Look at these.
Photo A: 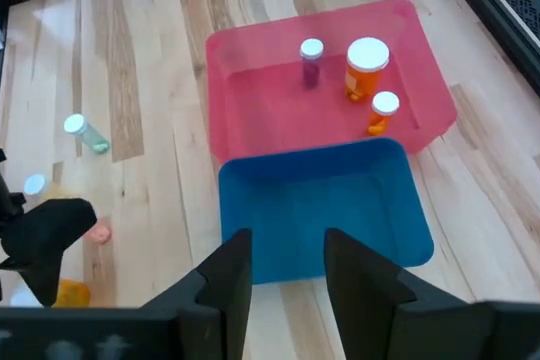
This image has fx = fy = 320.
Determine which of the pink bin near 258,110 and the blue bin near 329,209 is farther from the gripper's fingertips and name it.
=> the pink bin
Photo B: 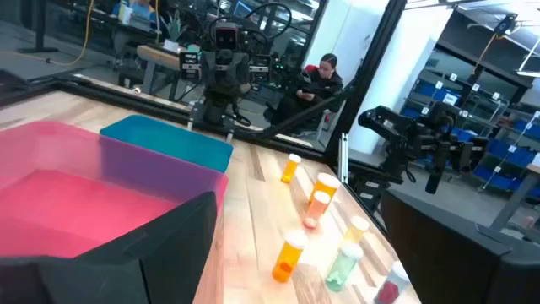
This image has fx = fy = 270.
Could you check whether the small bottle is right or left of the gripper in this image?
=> right
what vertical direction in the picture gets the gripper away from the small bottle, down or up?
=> up
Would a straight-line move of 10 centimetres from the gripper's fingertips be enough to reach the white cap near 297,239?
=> nope
